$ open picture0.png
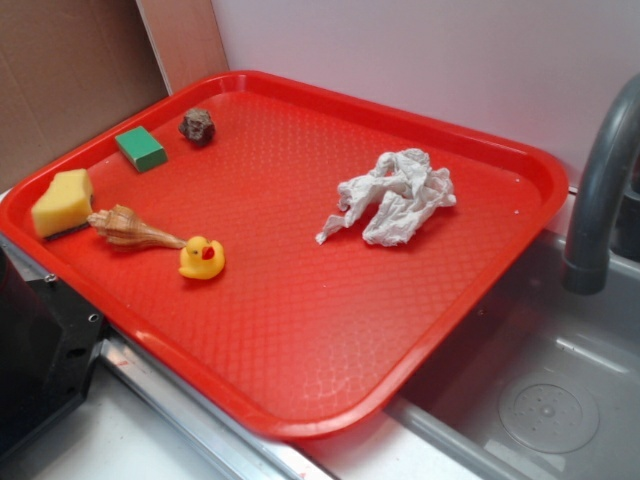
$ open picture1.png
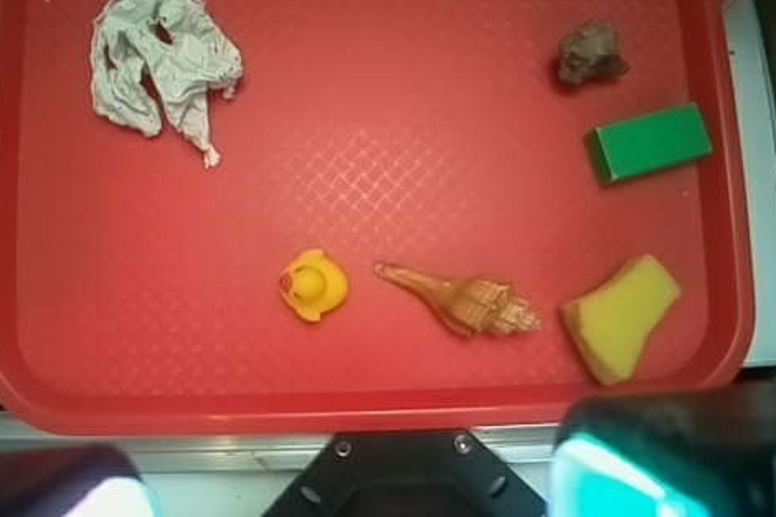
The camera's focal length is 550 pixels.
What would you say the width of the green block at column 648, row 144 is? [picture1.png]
The green block at column 648, row 144 is approximately 3.0 cm in width.

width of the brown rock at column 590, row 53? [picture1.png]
The true width of the brown rock at column 590, row 53 is 3.2 cm.

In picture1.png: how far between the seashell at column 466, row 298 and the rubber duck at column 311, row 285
A straight line from the seashell at column 466, row 298 to the rubber duck at column 311, row 285 would be 7.8 cm long.

